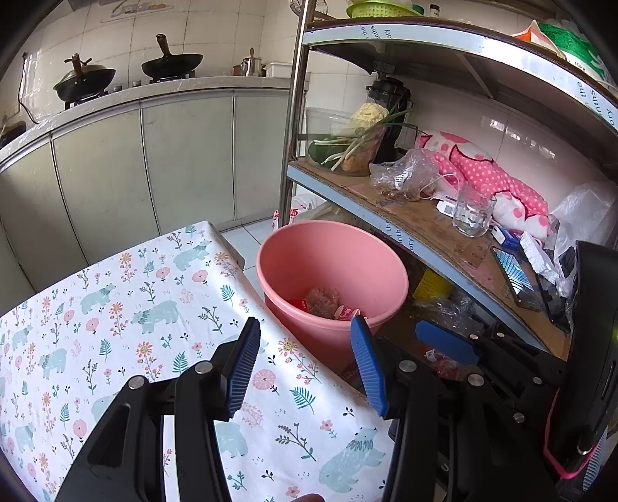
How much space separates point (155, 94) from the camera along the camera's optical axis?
0.574 m

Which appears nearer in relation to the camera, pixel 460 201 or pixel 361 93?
pixel 460 201

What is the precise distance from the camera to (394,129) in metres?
0.551

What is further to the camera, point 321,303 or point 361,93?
point 361,93

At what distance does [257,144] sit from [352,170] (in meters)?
0.659

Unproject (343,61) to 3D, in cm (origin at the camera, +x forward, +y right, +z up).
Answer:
(75.0, 15.2, 86.9)

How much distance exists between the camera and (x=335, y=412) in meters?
0.185

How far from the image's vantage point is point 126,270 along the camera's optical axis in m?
0.282

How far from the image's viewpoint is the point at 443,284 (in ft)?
2.043

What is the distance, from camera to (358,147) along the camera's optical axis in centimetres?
51.8

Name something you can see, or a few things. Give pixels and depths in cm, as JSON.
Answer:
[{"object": "crumpled pinkish wad", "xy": [323, 302], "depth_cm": 49.9}, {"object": "pink bucket", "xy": [333, 266], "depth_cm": 47.5}, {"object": "metal shelf rack", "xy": [425, 228], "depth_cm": 40.0}, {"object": "floral bear-print cloth", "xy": [134, 328], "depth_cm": 22.2}]

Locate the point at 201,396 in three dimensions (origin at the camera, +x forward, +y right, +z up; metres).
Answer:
(0.061, -0.033, -0.042)

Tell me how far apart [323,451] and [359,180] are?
0.550 meters

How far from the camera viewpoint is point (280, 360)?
224 mm

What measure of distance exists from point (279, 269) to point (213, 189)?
31.36 inches

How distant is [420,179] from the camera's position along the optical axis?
438mm

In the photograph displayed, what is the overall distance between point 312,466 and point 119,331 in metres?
0.259

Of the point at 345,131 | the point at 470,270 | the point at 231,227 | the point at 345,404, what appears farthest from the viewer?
the point at 231,227
